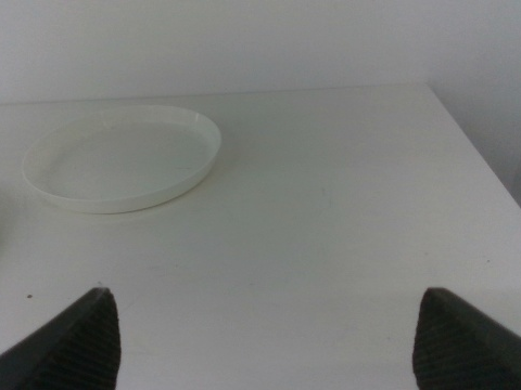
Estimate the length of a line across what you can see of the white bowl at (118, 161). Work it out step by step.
Real span ≈ 18.3 cm
Edges: (27, 180), (221, 137)
Apparent span = √((221 − 27)² + (180 − 137)²) = 199 px
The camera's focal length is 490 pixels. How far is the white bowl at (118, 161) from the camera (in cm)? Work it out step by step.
Distance = focal length × real span ÷ apparent span = 490 × 18.3 ÷ 199 = 45.1 cm
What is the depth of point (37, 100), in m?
0.627
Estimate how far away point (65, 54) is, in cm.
59.4
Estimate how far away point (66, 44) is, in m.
0.587
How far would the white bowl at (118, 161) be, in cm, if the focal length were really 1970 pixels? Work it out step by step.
Distance = focal length × real span ÷ apparent span = 1970 × 18.3 ÷ 199 = 181.2 cm
